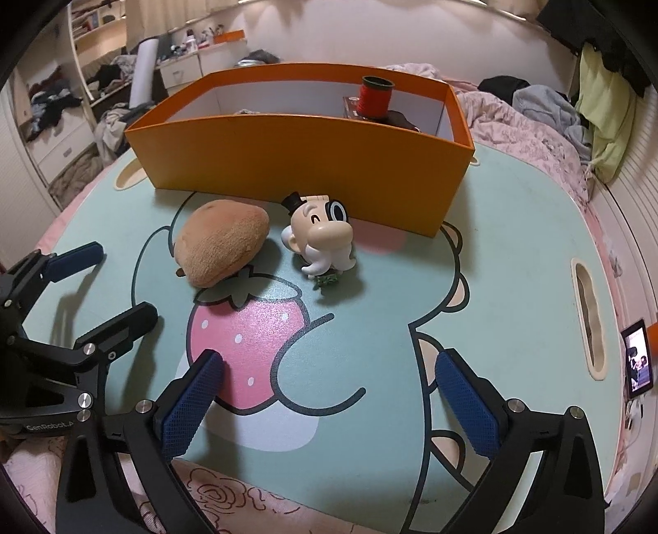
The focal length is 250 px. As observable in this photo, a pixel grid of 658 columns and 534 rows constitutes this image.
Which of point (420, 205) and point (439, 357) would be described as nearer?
point (439, 357)

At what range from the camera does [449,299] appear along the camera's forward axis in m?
0.128

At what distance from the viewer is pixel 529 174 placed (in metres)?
0.198

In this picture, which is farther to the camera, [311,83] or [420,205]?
[311,83]

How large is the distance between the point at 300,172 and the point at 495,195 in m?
0.165

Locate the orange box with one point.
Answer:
[304, 164]

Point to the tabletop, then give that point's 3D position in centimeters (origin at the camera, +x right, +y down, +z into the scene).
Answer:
(494, 263), at (10.8, -1.0, 14.0)

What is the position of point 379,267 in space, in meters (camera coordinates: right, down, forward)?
(0.028, -0.006, 0.138)

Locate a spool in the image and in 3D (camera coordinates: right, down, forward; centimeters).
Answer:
[375,97], at (3.1, -12.0, 13.3)

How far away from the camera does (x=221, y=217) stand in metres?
0.114

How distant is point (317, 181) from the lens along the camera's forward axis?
0.135 m

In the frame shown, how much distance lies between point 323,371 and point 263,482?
0.062 meters

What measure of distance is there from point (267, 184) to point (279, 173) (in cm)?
1.5

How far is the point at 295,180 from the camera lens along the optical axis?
139mm

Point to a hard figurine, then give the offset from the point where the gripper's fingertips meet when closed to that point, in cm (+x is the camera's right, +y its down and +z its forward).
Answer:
[323,238], offset (-0.3, -5.4, -2.2)

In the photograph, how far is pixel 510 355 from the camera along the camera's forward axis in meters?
0.109

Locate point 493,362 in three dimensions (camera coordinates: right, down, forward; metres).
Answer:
(0.087, 0.044, 0.108)

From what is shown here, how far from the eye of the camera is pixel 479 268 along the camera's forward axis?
138mm

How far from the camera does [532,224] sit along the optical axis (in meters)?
0.160

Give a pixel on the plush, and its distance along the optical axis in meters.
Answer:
(222, 242), 0.109 meters

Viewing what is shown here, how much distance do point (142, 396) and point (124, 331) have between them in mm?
37
